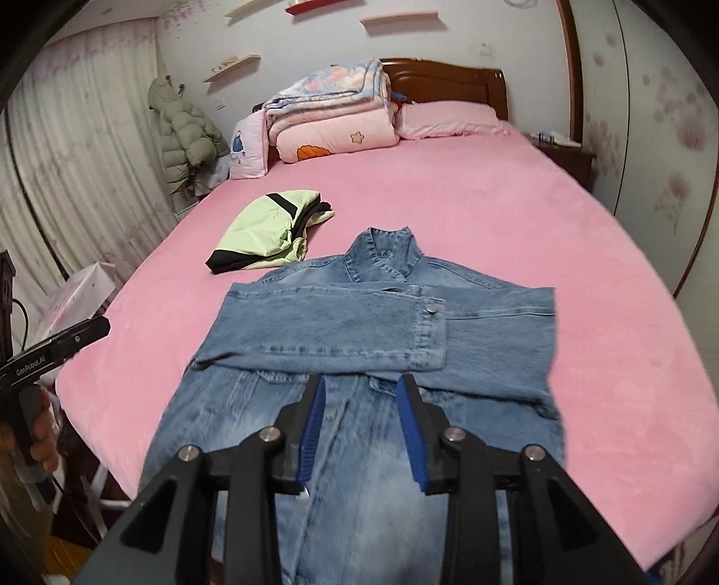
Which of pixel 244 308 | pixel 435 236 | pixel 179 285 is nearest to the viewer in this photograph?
pixel 244 308

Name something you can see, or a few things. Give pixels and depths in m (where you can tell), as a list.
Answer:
- pink bed (562, 234): 0.490 m
- denim jacket (359, 341): 0.391 m
- headboard (450, 77)

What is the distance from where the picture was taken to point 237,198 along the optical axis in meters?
1.08

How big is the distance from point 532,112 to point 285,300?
6.624 feet

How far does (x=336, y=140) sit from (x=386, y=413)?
128.7cm

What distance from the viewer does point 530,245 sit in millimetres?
485

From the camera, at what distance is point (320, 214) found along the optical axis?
27.46 inches

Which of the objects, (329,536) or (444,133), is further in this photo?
(444,133)

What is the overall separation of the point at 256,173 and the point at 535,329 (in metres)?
1.44

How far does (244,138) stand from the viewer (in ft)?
3.80

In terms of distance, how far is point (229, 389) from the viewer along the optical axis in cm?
36.4

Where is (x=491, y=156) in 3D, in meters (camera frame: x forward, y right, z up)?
(0.894, 0.527, 0.616)

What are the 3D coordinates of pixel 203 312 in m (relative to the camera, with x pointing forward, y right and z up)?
(0.532, -0.346, -0.007)

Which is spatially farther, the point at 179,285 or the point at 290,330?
the point at 179,285

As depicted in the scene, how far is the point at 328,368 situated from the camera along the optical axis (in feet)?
1.20

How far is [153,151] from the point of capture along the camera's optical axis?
142.3 cm

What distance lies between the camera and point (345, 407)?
32.2 centimetres

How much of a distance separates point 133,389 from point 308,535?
1.556 feet
